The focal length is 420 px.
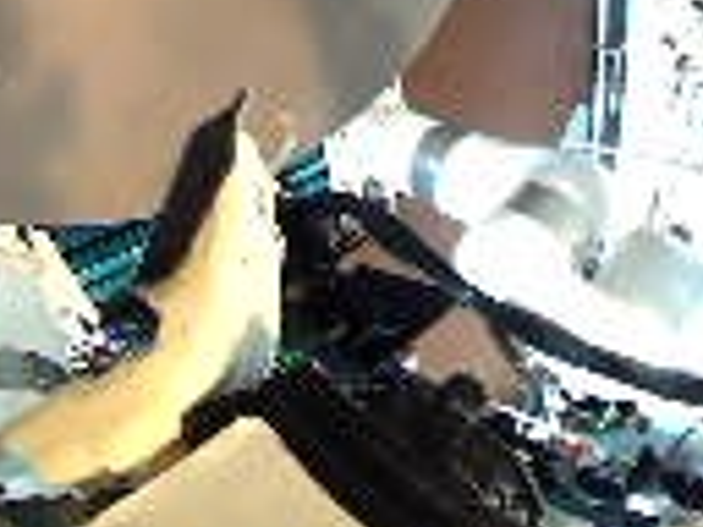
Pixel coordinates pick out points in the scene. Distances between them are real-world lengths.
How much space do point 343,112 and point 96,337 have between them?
0.37m

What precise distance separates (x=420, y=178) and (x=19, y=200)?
364 mm

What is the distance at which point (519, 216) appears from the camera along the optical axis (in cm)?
32.3

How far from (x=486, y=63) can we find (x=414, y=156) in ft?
5.47

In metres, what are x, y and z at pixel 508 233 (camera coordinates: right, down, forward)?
(0.117, -0.016, 0.321)

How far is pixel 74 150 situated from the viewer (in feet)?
0.91

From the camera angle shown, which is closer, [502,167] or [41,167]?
[41,167]

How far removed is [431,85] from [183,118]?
150.0 centimetres

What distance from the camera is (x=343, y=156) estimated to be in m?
0.52

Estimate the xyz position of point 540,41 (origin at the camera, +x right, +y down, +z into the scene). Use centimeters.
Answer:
(113.1, -117.9, 205.1)

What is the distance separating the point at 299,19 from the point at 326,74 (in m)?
0.07

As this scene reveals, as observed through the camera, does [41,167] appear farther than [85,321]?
No

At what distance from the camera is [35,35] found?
213 millimetres

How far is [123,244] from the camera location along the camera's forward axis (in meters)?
0.43

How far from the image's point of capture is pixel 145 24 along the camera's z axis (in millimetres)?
251

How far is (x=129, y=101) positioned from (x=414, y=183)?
29.3 cm

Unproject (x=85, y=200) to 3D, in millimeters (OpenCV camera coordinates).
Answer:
(-204, -27, 305)

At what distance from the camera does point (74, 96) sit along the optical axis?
25.4 centimetres

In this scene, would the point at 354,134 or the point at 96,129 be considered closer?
the point at 96,129

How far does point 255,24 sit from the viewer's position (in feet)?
0.98

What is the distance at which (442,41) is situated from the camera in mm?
1517
